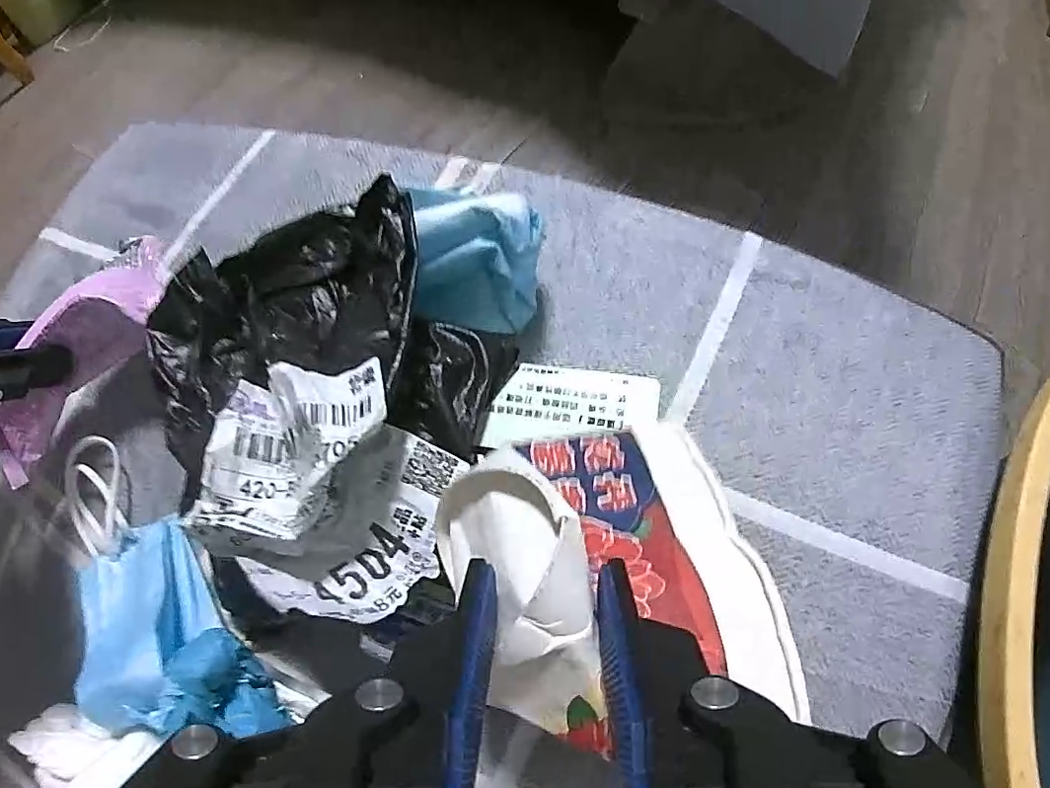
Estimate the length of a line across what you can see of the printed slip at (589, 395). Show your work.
Physical size ≈ 5.3 cm
Edges: (493, 408), (659, 386)
Apparent size = √((659 − 493)² + (408 − 386)²) = 167 px
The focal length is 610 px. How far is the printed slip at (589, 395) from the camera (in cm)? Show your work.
Distance from the camera = focal length × physical size ÷ apparent size = 610 × 5.3 ÷ 167 = 19.4 cm
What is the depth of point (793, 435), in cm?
20.0
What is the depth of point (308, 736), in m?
0.069
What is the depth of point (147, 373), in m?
0.228
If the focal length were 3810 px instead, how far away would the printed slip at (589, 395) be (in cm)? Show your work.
Distance from the camera = focal length × physical size ÷ apparent size = 3810 × 5.3 ÷ 167 = 120.9 cm
